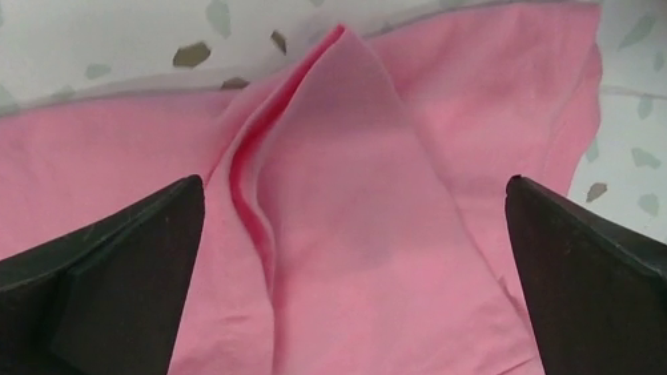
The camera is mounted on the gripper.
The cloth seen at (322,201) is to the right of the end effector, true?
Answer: No
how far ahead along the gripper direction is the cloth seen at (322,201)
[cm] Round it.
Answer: 3
